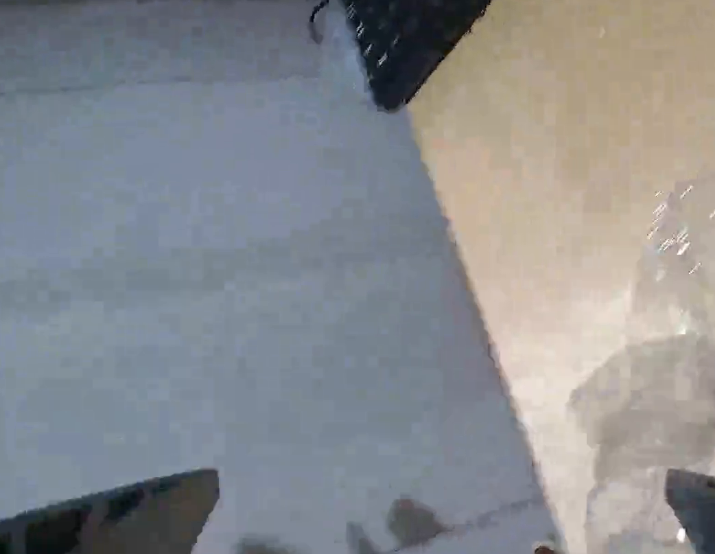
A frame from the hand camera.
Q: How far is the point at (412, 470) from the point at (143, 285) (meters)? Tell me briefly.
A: The real-world distance between the point at (412, 470) and the point at (143, 285) is approximately 0.83 metres.
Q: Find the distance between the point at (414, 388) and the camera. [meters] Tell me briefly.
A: Looking through the camera, the point at (414, 388) is about 1.83 metres away.
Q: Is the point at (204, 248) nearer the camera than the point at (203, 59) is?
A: yep
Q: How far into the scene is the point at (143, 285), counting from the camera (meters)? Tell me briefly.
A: In this image, the depth of the point at (143, 285) is roughly 1.66 metres.
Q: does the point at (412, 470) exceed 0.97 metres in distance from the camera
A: yep
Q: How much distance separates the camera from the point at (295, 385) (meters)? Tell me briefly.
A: From where the picture was taken, the point at (295, 385) is about 1.75 metres away.
